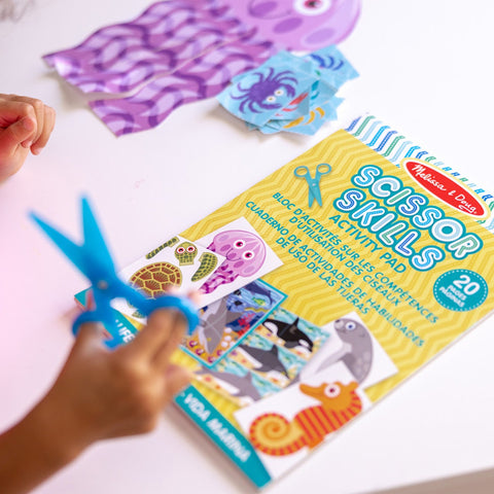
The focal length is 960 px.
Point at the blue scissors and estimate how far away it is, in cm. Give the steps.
Location: (107, 280)
Edge pixels: (31, 214), (191, 331)
Size in the image = √((191 - 31)² + (331 - 214)²) = 198 px
True size ≈ 12.0 cm
Depth = focal length · true size / size in the image = 960 · 12.0 / 198 = 58.2 cm
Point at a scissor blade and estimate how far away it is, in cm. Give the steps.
Location: (95, 238)
Edge pixels: (82, 198), (112, 272)
Size in the image = √((112 - 82)² + (272 - 198)²) = 80 px
True size ≈ 4.8 cm
Depth = focal length · true size / size in the image = 960 · 4.8 / 80 = 57.6 cm
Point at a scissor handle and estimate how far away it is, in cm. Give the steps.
Location: (144, 310)
Edge pixels: (72, 326), (195, 307)
Size in the image = √((195 - 72)² + (326 - 307)²) = 124 px
True size ≈ 7.4 cm
Depth = focal length · true size / size in the image = 960 · 7.4 / 124 = 57.3 cm
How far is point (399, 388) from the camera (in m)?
0.632
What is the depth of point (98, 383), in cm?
54.3
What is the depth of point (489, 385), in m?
0.639
